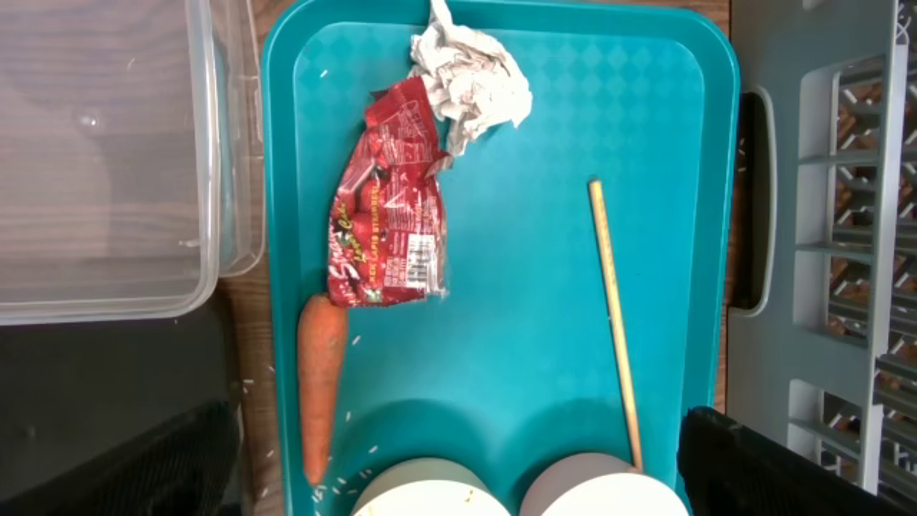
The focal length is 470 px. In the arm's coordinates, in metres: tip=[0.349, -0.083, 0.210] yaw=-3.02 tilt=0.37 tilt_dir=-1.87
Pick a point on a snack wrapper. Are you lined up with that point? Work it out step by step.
Snack wrapper: pixel (387, 224)
Going straight down, the gripper lands at: (409, 276)
Error right in the image ≈ -0.013 m
Error up in the image ≈ 0.032 m
Image right, in the arm's axes = (cos(yaw), sin(yaw)) = (cos(-3.02), sin(-3.02)) = (-0.993, -0.121)
Image up, in the arm's axes = (-sin(yaw), cos(yaw)) = (0.121, -0.993)
Move = error right × image right + error up × image up = -0.013 × (-0.993, -0.121) + 0.032 × (0.121, -0.993) = (0.017, -0.030) m
Target = tip + move = (0.349, -0.083) + (0.017, -0.030) = (0.366, -0.113) m
Length of the move = √(0.017² + (-0.030)²) = 0.034 m
Lined up (within 0.02 m)? 0.034 ≥ 0.02, so no
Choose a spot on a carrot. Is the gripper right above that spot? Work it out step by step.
Carrot: pixel (323, 320)
Going straight down, the gripper lands at: (409, 276)
Error right in the image ≈ -0.051 m
Error up in the image ≈ -0.025 m
Image right, in the arm's axes = (cos(yaw), sin(yaw)) = (cos(-3.02), sin(-3.02)) = (-0.993, -0.121)
Image up, in the arm's axes = (-sin(yaw), cos(yaw)) = (0.121, -0.993)
Move = error right × image right + error up × image up = -0.051 × (-0.993, -0.121) + (-0.025) × (0.121, -0.993) = (0.048, 0.031) m
Target = tip + move = (0.349, -0.083) + (0.048, 0.031) = (0.397, -0.052) m
Length of the move = √(0.048² + 0.031²) = 0.057 m
Lined up (within 0.02 m)? 0.057 ≥ 0.02, so no
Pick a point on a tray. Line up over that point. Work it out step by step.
Tray: pixel (479, 381)
Going straight down, the gripper lands at: (409, 276)
Error right in the image ≈ 0.049 m
Error up in the image ≈ -0.079 m
Image right, in the arm's axes = (cos(yaw), sin(yaw)) = (cos(-3.02), sin(-3.02)) = (-0.993, -0.121)
Image up, in the arm's axes = (-sin(yaw), cos(yaw)) = (0.121, -0.993)
Move = error right × image right + error up × image up = 0.049 × (-0.993, -0.121) + (-0.079) × (0.121, -0.993) = (-0.058, 0.073) m
Target = tip + move = (0.349, -0.083) + (-0.058, 0.073) = (0.291, -0.010) m
Length of the move = √((-0.058)² + 0.073²) = 0.093 m
Lined up before the move (within 0.02 m)? 0.093 ≥ 0.02, so no
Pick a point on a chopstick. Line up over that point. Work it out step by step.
Chopstick: pixel (596, 194)
Going straight down, the gripper lands at: (409, 276)
Error right in the image ≈ 0.127 m
Error up in the image ≈ 0.052 m
Image right, in the arm's axes = (cos(yaw), sin(yaw)) = (cos(-3.02), sin(-3.02)) = (-0.993, -0.121)
Image up, in the arm's axes = (-sin(yaw), cos(yaw)) = (0.121, -0.993)
Move = error right × image right + error up × image up = 0.127 × (-0.993, -0.121) + 0.052 × (0.121, -0.993) = (-0.120, -0.067) m
Target = tip + move = (0.349, -0.083) + (-0.120, -0.067) = (0.229, -0.150) m
Length of the move = √((-0.120)² + (-0.067)²) = 0.137 m
Lined up before the move (within 0.02 m)? 0.137 ≥ 0.02, so no
